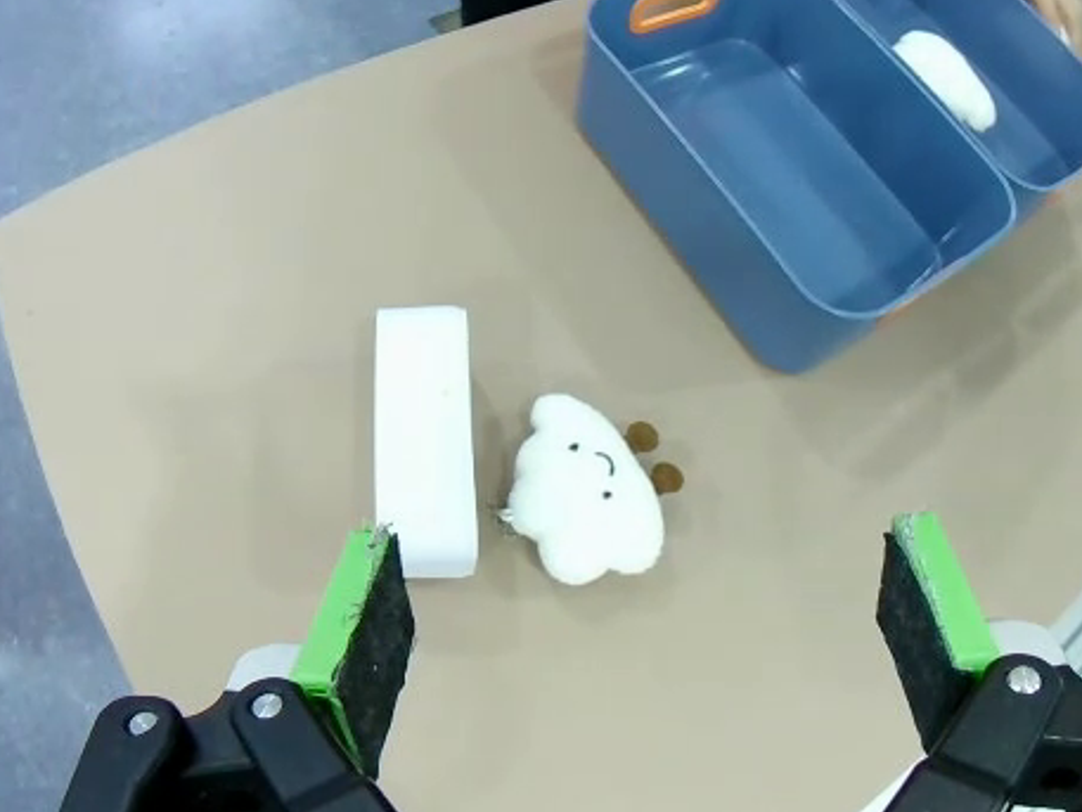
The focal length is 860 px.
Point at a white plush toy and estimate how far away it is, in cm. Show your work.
Location: (583, 498)
Opposite edges: (528, 438), (643, 571)
Size in pixels = √((643 − 528)² + (571 − 438)²) = 176 px
Real size ≈ 9.4 cm
Depth = focal length × real size / size in pixels = 860 × 9.4 / 176 = 45.9 cm
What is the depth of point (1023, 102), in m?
0.716
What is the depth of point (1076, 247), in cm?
67.8
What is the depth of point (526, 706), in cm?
41.7
